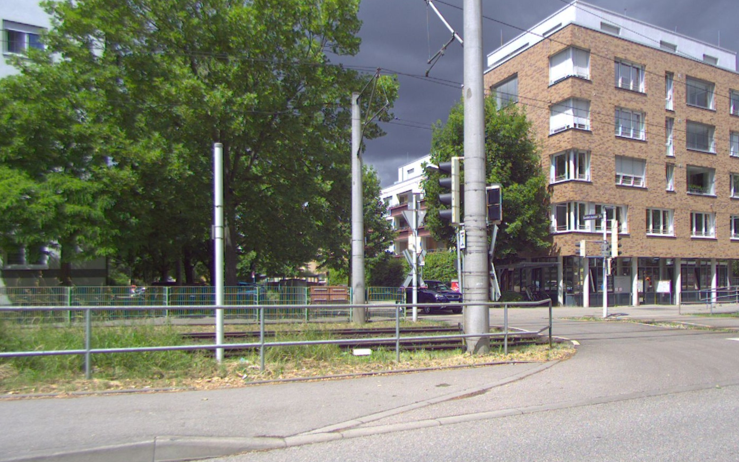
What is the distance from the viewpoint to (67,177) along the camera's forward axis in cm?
1693

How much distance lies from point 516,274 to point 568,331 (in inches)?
850

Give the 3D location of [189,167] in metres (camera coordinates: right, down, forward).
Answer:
(-6.05, -2.03, 18.70)

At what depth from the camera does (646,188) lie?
1202 inches

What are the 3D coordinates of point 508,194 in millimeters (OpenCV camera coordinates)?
(7036, -1752, 25924)

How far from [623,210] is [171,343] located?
28450mm

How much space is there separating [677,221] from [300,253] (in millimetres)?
24905

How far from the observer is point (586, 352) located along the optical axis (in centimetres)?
887

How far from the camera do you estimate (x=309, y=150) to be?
62.0 feet

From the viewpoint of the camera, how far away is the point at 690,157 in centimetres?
3237

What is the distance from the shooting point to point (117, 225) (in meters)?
17.6

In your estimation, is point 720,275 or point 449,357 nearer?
point 449,357

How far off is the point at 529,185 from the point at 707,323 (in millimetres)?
13406

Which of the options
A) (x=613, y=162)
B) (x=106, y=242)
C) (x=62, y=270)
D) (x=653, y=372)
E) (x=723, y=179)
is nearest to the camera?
(x=653, y=372)

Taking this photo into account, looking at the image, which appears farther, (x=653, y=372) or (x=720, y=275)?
(x=720, y=275)

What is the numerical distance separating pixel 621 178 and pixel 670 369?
25.5 meters

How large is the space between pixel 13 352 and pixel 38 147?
1271cm

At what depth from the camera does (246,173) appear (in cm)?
2215

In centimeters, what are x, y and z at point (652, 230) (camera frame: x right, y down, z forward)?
(1762, -8, 3096)

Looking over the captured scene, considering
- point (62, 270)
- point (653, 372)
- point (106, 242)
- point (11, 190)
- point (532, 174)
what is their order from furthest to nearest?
point (532, 174), point (62, 270), point (106, 242), point (11, 190), point (653, 372)

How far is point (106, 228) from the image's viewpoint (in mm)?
17094

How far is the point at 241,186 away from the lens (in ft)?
64.0

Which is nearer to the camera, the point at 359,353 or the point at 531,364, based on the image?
the point at 531,364
